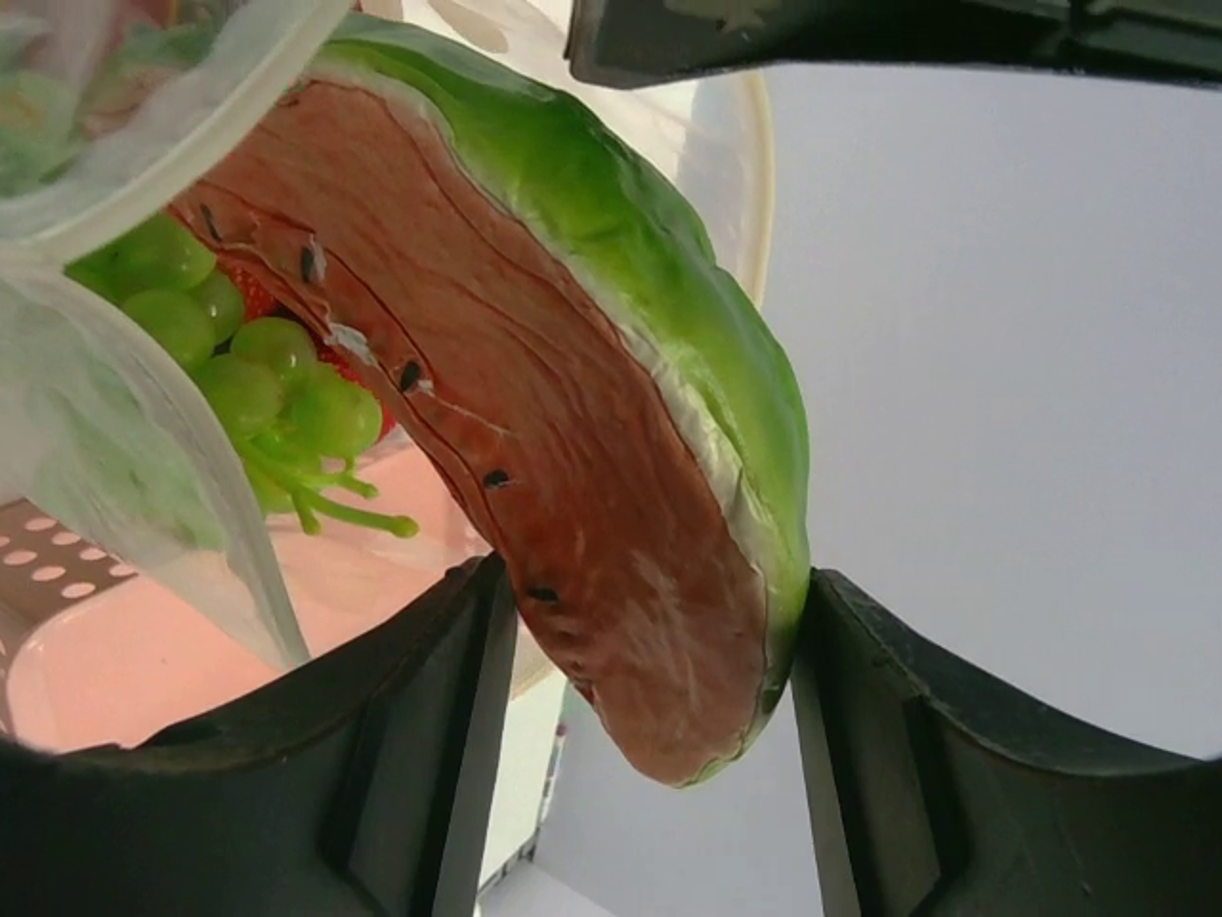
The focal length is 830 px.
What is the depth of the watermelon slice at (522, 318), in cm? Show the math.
True size ~ 9.5 cm
Edges: (312, 65), (792, 643)
Size in the image = sqrt((792 - 312)**2 + (643 - 65)**2) = 751 px
Distance from the camera = focal length * true size / size in the image = 830 * 9.5 / 751 = 10.5 cm
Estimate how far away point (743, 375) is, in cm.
10.6
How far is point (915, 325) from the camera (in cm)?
65.3
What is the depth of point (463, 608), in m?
0.106
